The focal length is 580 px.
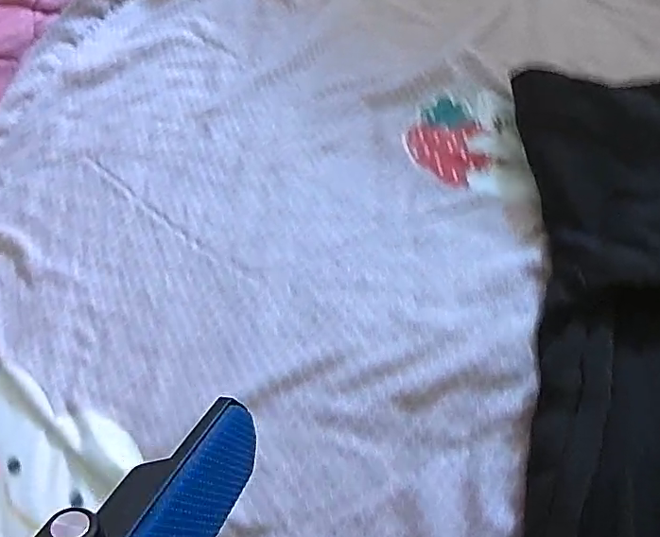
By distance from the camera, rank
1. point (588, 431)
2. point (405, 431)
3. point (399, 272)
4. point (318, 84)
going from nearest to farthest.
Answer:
point (588, 431), point (405, 431), point (399, 272), point (318, 84)

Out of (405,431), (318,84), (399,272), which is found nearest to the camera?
(405,431)

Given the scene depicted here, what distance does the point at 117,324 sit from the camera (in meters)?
0.251

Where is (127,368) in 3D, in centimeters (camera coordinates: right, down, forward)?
(-8.9, 4.2, 23.9)

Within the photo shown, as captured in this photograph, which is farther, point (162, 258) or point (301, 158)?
point (301, 158)

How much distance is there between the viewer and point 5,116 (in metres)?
0.338

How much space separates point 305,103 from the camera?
33.9cm

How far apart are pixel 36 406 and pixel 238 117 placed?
19.5cm

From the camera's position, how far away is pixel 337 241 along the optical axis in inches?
10.94

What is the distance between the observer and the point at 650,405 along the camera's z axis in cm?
20.2

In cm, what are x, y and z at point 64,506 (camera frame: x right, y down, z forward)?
(-11.2, 9.2, 20.3)

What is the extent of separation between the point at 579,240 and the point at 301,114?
0.174m

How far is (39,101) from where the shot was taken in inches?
13.45

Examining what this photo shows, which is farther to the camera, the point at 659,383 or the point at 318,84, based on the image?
the point at 318,84

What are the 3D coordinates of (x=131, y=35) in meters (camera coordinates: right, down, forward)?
(-0.150, -0.160, 0.378)

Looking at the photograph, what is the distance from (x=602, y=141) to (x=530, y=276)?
0.091 meters

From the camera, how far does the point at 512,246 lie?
27.2cm

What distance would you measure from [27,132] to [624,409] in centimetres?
36.1

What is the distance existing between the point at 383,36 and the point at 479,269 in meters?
0.196

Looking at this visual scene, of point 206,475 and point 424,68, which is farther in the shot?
point 424,68

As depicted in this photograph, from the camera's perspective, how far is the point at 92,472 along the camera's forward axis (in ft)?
0.689

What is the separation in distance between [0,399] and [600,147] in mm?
321

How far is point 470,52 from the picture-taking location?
0.354 m
